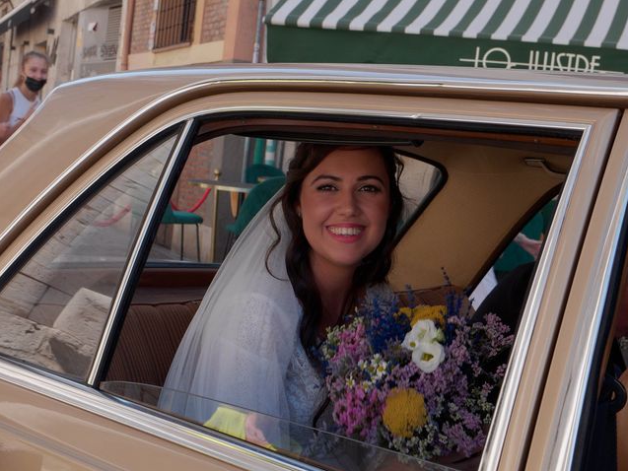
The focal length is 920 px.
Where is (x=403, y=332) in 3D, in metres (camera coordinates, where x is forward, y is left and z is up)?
(1.86, -0.18, -0.20)

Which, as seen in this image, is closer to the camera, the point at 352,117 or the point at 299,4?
the point at 352,117

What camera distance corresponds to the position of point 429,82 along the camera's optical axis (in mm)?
1374

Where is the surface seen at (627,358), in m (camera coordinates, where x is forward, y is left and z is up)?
(1.98, -0.68, -0.26)

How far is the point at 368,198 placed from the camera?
2387 millimetres

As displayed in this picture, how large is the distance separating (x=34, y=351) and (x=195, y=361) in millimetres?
445

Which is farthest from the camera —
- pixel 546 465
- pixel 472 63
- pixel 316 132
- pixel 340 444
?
pixel 472 63

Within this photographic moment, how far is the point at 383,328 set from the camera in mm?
1857

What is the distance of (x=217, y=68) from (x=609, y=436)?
923mm

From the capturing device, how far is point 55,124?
1773 millimetres

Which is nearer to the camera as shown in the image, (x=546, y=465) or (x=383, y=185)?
(x=546, y=465)

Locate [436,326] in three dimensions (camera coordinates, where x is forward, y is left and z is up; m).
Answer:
(1.83, -0.24, -0.18)

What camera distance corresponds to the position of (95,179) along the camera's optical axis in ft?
5.39

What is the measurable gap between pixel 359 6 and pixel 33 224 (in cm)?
374

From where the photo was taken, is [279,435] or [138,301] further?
[138,301]

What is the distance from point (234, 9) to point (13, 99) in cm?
469

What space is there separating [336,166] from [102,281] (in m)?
0.86

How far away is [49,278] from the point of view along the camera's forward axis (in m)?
1.67

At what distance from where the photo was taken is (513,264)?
302 cm

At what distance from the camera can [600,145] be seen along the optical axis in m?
1.21

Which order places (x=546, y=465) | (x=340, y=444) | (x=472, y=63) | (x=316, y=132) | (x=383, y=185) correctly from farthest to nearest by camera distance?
(x=472, y=63)
(x=383, y=185)
(x=316, y=132)
(x=340, y=444)
(x=546, y=465)

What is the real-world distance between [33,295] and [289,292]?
31.8 inches

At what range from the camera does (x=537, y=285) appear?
3.90ft
